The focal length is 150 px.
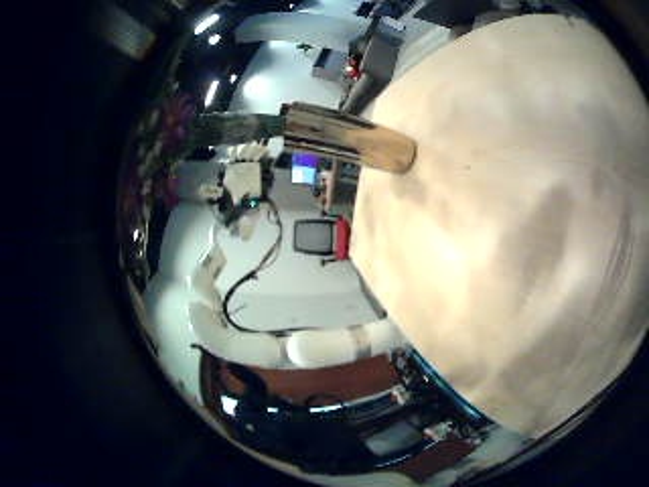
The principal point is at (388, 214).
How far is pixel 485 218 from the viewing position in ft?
0.650

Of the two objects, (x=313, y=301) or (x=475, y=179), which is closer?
(x=475, y=179)

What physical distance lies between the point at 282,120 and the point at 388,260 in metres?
0.406

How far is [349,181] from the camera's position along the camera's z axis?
2667mm

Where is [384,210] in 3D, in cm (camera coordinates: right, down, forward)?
(-1.6, -1.3, 45.7)

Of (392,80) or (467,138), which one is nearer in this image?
(467,138)

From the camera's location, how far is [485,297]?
180mm

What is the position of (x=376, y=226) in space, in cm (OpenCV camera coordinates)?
(-4.4, 3.9, 49.2)

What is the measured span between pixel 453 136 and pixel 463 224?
164 mm

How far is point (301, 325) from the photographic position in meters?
1.306

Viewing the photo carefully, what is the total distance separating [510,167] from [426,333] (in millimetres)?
335

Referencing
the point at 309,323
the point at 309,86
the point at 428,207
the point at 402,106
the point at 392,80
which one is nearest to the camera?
the point at 428,207

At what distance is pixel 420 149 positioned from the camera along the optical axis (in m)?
0.333

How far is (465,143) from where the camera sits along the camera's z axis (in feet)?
0.763

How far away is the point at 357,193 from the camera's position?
67.4 cm

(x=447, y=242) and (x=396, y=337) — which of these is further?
(x=396, y=337)

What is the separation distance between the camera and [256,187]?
302mm

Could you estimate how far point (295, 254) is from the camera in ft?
6.729

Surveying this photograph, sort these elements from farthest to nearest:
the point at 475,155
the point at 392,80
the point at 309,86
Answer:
1. the point at 309,86
2. the point at 392,80
3. the point at 475,155

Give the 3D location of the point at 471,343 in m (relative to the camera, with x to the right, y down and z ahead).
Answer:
(0.131, 0.208, 0.176)

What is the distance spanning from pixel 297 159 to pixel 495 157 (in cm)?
210.1

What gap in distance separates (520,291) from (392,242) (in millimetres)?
307

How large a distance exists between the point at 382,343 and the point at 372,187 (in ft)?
1.612
